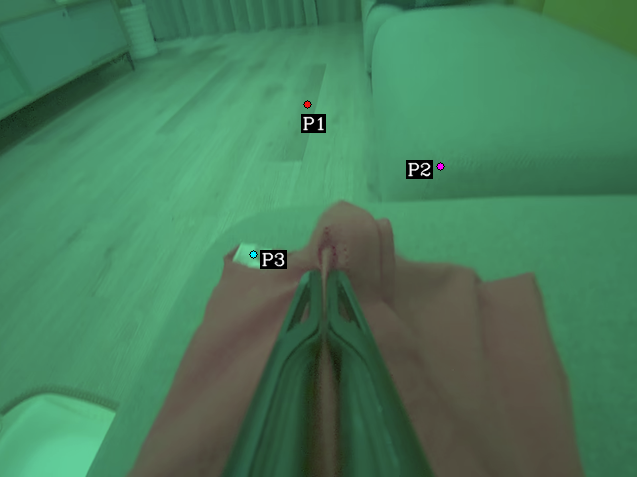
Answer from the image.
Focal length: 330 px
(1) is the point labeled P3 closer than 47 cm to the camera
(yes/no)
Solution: Yes
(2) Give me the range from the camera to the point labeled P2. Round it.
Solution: Depth: 47 cm.
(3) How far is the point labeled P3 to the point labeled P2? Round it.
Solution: Approximately 34 cm.
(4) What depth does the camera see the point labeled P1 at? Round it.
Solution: I'd estimate 156 cm.
